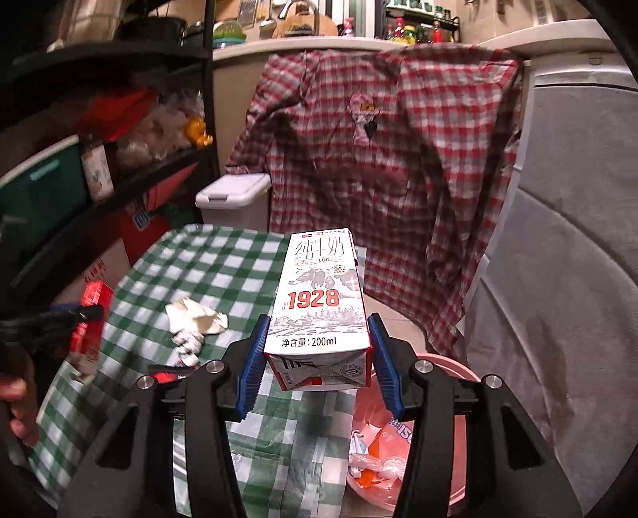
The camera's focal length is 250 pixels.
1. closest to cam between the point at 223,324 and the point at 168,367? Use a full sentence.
Between the point at 223,324 and the point at 168,367, the one closer to the camera is the point at 168,367.
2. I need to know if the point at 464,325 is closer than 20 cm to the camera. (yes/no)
No.
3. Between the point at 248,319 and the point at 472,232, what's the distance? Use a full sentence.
The vector from the point at 248,319 to the point at 472,232 has a length of 47 cm.
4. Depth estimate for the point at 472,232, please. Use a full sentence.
The point at 472,232 appears at a camera distance of 45 cm.
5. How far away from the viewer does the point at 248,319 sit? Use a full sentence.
The range from the camera to the point at 248,319 is 35 cm.
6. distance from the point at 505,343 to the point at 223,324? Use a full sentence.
The point at 505,343 and the point at 223,324 sit about 45 cm from each other.
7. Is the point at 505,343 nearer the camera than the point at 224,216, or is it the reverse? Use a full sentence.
Between the point at 505,343 and the point at 224,216, the lens is nearest to the point at 505,343.
